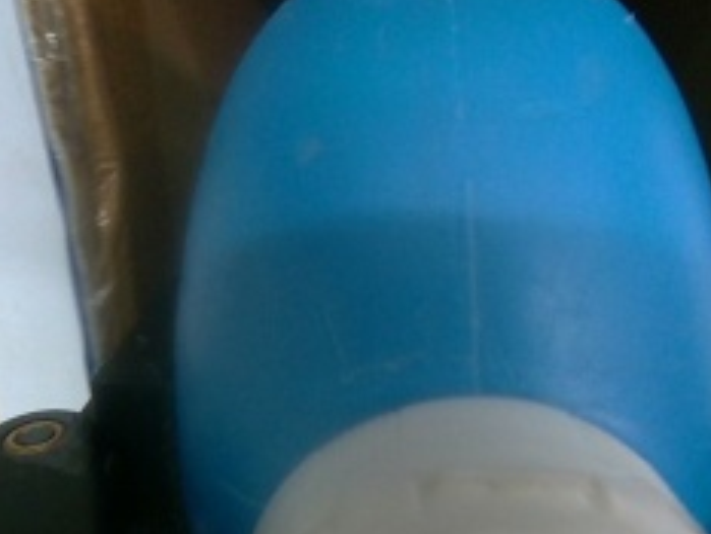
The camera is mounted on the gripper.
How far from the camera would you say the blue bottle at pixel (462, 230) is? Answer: About 2.5 in
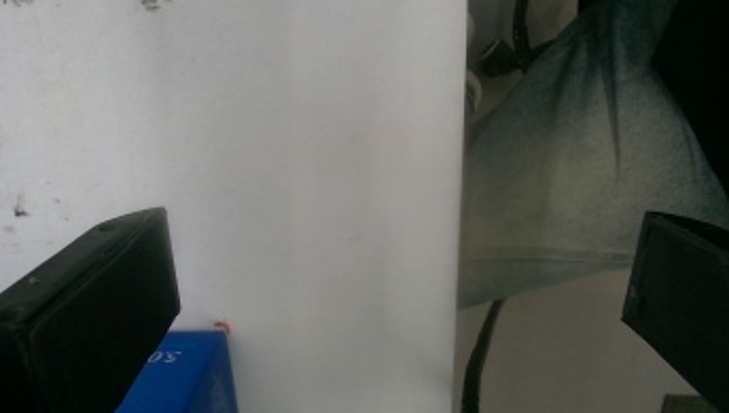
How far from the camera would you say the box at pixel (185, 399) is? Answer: About 9.0 in
